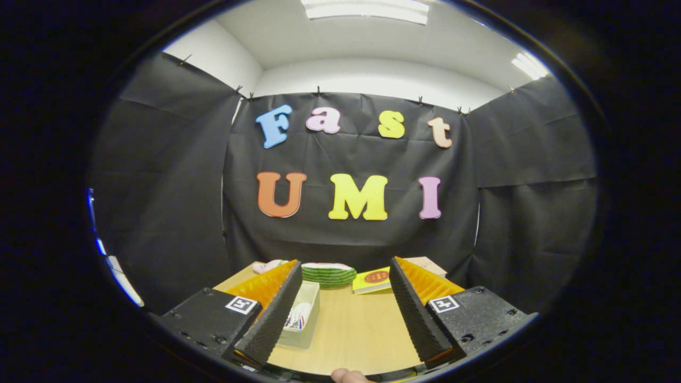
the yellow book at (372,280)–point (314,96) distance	1.50 metres
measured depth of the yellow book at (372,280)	0.74 metres
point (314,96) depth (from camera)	1.15 metres
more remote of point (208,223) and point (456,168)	point (456,168)
